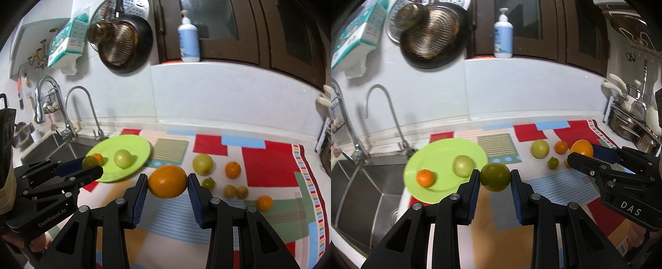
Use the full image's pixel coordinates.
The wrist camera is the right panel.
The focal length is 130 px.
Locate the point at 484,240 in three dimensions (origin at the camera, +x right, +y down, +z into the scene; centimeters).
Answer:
(-1.8, 16.7, 16.4)

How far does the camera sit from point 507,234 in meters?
0.173

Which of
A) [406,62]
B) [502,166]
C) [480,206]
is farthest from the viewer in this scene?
[406,62]

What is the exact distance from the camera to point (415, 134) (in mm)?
411

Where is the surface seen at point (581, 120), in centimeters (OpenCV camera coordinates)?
(39.8, -9.1, 48.1)

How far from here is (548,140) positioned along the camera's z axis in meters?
0.400

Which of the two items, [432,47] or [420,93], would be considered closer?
[432,47]

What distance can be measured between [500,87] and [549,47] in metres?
0.285

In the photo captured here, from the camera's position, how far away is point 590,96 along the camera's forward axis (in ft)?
1.490

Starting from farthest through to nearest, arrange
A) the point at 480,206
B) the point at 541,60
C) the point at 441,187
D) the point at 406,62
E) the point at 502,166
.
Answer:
the point at 541,60, the point at 406,62, the point at 441,187, the point at 480,206, the point at 502,166

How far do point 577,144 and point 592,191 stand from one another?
197 mm

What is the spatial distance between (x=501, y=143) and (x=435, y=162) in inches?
7.97

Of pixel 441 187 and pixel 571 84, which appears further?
pixel 571 84

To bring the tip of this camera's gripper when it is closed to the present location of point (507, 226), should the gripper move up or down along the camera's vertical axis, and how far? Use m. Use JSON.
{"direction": "down", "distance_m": 0.116}

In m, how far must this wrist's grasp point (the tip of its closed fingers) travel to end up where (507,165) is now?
0.189

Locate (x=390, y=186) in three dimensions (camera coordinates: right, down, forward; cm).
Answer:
(-31.4, 13.7, 26.5)

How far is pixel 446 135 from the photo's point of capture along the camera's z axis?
0.410 meters

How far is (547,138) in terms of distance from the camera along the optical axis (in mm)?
409

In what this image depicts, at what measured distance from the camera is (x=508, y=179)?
11.5cm

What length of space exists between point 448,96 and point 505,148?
0.247m

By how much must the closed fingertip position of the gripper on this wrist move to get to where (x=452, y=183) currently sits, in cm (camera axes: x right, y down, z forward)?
(-9.4, 6.1, 12.9)

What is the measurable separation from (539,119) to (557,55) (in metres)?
0.300

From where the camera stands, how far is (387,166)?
32.4 cm

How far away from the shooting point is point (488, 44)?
0.352 m

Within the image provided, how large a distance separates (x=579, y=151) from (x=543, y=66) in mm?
362

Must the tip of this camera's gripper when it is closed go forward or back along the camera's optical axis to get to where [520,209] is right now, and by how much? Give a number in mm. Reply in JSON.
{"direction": "back", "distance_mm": 61}
